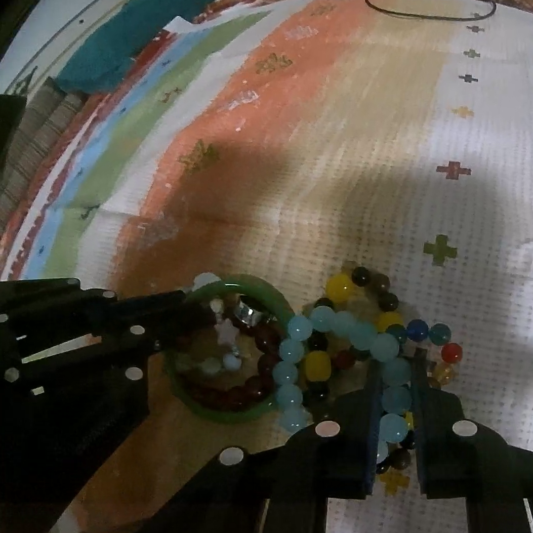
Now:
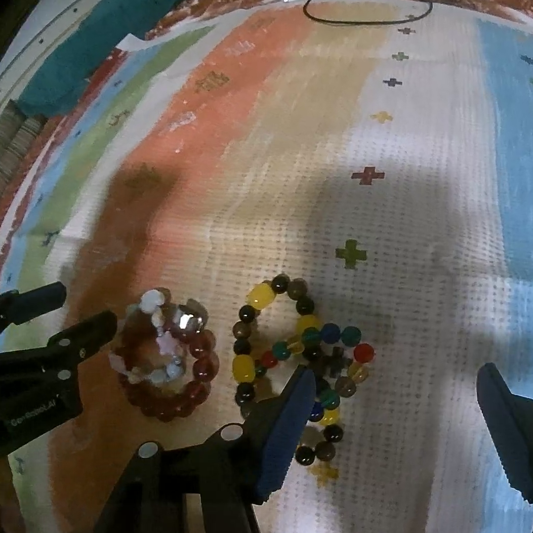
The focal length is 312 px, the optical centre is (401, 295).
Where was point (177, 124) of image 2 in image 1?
[238, 103]
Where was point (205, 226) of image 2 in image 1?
[273, 208]
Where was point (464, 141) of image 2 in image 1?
out of view
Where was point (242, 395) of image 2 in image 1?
[315, 395]
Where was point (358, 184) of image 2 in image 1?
[444, 178]
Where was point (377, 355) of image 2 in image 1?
[463, 357]
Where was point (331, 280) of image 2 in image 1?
[417, 276]
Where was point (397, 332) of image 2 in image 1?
[485, 336]
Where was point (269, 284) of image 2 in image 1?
[349, 275]
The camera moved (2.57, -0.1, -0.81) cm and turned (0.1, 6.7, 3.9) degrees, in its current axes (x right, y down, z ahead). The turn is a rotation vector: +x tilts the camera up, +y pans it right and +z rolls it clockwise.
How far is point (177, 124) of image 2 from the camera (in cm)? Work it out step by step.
In image 1: (238, 103)
Lens distortion: too large to triangulate
Depth by eye ≈ 19.4 cm
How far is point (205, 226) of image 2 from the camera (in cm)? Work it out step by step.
In image 1: (273, 208)
Lens distortion: too large to triangulate
Depth by eye ≈ 16.5 cm
